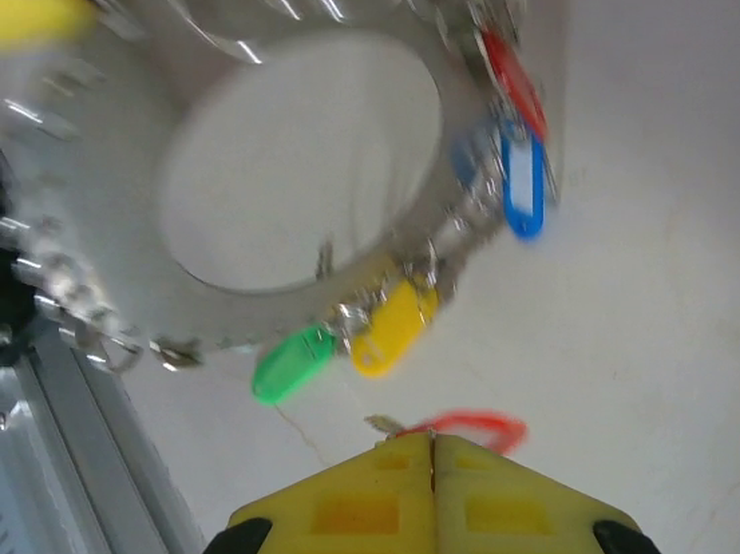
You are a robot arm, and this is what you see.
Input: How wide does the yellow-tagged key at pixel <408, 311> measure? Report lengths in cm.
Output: about 2.1 cm
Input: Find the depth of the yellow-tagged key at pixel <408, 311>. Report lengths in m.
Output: about 0.216 m
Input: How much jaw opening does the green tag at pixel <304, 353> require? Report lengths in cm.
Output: about 2.1 cm
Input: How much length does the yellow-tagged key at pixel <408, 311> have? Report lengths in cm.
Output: about 4.4 cm
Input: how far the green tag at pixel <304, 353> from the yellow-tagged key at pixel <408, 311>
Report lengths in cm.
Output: about 5.2 cm
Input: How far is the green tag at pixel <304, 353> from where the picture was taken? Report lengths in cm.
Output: about 23.0 cm
